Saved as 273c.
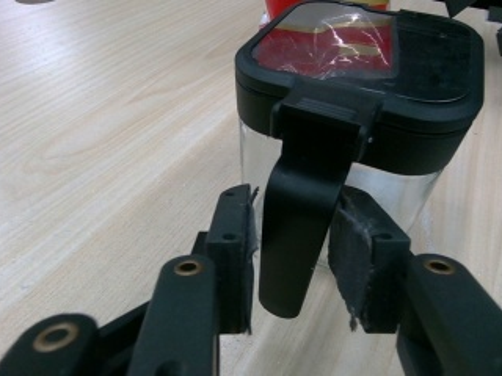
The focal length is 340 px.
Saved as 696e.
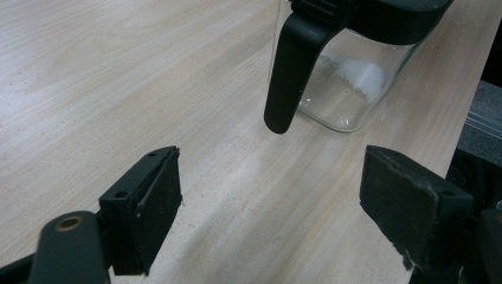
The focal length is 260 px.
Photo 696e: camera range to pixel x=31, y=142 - 15 cm
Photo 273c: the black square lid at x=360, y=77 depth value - 10 cm
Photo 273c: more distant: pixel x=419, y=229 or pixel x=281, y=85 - pixel x=419, y=229
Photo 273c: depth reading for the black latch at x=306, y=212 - 8 cm
